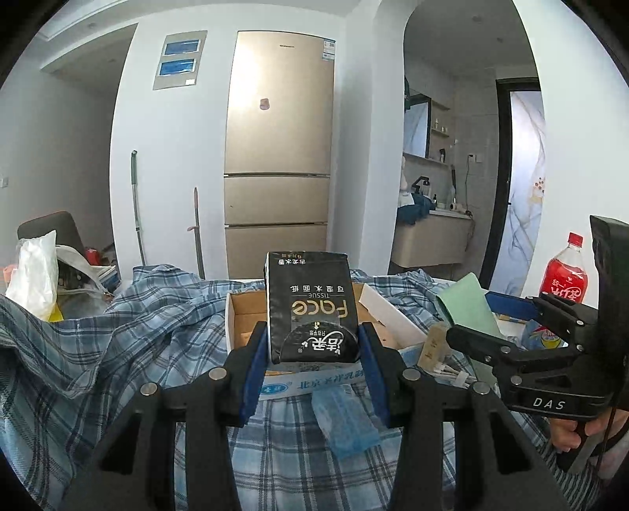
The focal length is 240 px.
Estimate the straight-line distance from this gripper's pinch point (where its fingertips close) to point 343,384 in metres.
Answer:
0.152

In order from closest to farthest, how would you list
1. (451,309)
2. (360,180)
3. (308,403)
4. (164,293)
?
(451,309) < (308,403) < (164,293) < (360,180)

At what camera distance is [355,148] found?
4.579 feet

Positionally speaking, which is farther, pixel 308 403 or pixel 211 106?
pixel 211 106

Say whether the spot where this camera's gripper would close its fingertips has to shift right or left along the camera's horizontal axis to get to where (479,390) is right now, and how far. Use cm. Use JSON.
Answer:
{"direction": "right", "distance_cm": 5.6}

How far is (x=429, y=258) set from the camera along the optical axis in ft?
5.364

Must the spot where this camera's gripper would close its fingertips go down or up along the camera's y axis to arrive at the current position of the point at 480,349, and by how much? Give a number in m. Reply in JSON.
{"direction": "down", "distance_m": 0.019}

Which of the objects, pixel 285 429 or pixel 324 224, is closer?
pixel 285 429

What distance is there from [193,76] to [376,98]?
4.020 feet

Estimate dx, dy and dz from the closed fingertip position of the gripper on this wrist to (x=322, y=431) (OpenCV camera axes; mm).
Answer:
(8, 118, 54)

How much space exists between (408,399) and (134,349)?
31.1 centimetres

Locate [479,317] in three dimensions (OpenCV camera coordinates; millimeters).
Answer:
(138, 44, 164)

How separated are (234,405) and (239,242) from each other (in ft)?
3.748

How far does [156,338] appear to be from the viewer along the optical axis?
25.9cm

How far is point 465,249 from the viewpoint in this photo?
5.698 feet

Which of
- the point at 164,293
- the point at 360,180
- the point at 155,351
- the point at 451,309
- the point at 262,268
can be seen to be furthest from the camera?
the point at 360,180

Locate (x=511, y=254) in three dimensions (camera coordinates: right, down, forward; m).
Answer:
(1.589, -0.090, 1.474)

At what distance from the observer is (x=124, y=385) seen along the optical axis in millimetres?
180

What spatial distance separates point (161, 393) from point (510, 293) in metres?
2.195

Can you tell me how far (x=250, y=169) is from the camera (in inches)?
40.89

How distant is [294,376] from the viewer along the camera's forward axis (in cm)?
21.5

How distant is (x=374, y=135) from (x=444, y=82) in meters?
1.408

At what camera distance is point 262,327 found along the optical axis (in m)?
0.114

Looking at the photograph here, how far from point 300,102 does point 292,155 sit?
11.08 inches

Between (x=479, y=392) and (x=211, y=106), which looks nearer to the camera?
(x=479, y=392)

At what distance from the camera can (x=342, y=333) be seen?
116 millimetres

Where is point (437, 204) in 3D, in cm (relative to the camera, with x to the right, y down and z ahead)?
(112.5, -55.5, 196.5)
